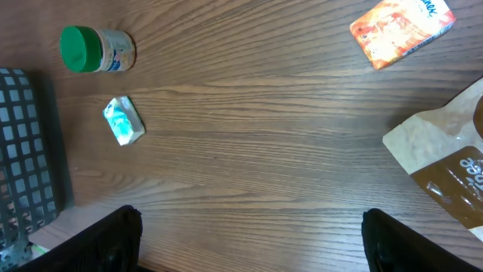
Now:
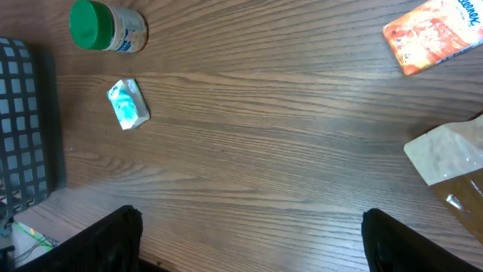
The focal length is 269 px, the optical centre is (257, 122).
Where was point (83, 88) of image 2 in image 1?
[82, 108]
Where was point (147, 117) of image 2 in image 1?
[142, 132]
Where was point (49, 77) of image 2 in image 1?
[49, 101]
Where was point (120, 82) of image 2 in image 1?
[114, 100]
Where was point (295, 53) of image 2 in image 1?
[273, 57]
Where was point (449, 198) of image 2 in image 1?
[429, 185]
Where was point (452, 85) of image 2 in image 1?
[423, 75]
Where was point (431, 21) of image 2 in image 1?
[392, 15]
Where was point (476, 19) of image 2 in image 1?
[434, 10]
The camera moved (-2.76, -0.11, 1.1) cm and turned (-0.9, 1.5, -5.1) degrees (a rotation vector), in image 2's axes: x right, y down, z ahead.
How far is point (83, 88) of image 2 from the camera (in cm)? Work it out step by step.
In image 1: (82, 108)
Lens distortion: small
With the camera's turn undone = (82, 108) rotated by (0.9, -1.5, 5.1) degrees = (74, 87)
Disparity in x = 74 - 83 = -9 px, too small to triangulate
Depth by eye ≈ 53.0 cm
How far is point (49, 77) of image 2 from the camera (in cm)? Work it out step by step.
In image 1: (49, 101)
Lens distortion: small
With the camera's turn undone = (49, 101) rotated by (0.9, -1.5, 5.1) degrees = (40, 77)
Disparity in x = 40 - 49 = -9 px, too small to triangulate
Depth by eye ≈ 56.4 cm
